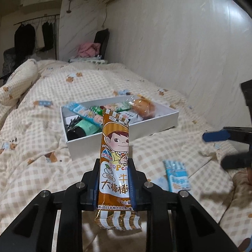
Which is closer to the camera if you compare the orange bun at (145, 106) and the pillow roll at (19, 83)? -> orange bun
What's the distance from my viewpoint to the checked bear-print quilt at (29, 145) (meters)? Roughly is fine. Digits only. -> 0.18
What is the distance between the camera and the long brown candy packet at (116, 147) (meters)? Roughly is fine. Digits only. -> 0.12
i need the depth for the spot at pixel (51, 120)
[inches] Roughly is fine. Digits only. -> 12
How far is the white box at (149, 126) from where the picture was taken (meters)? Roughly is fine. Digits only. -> 0.24
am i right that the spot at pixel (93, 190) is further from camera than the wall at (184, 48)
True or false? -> False.
